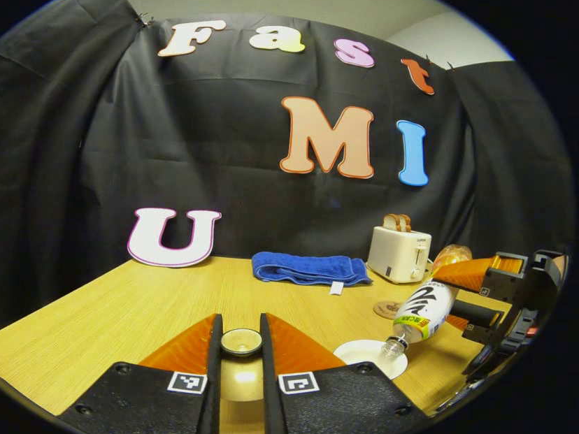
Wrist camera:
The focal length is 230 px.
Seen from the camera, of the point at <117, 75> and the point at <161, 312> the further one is the point at <117, 75>.
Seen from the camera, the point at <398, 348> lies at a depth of 178 millimeters.
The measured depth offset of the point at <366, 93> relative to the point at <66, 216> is 293 millimeters.
